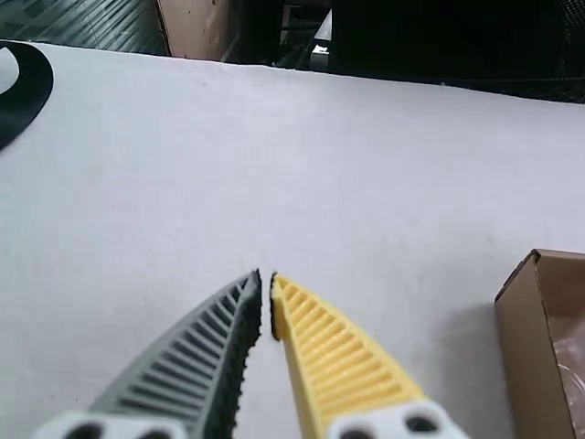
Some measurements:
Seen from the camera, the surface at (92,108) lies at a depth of 37.5 cm.
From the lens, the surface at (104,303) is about 24.1 cm away.
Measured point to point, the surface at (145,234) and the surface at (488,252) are 22.8 cm apart.
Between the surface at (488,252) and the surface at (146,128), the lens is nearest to the surface at (488,252).
